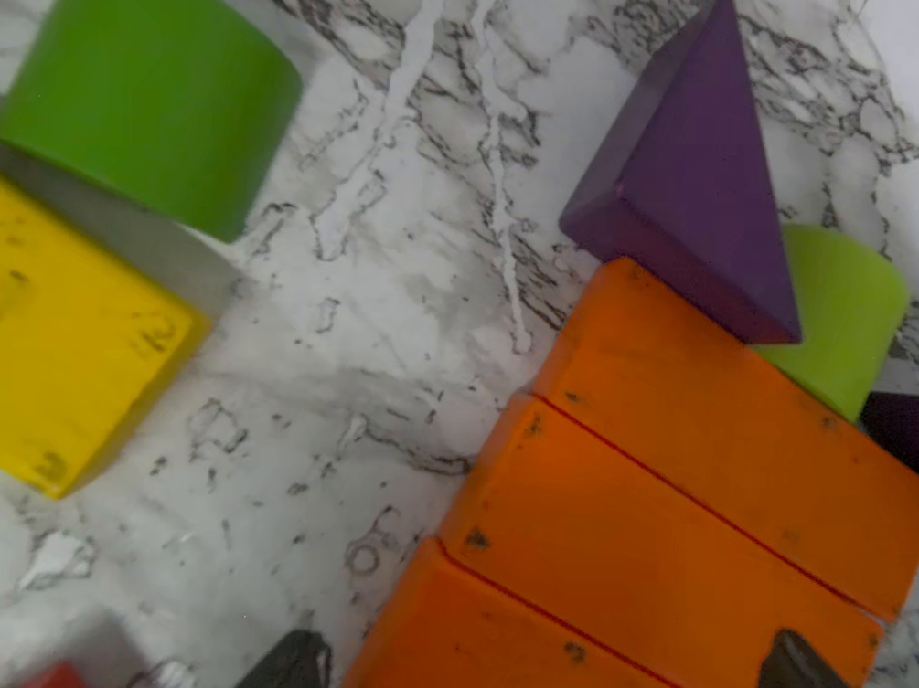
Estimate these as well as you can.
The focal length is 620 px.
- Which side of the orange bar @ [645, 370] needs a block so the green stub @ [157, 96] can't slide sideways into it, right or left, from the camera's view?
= left
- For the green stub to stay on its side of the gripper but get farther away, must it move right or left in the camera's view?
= left
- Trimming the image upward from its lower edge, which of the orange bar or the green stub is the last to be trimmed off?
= the green stub
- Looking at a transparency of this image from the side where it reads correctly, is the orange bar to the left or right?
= right
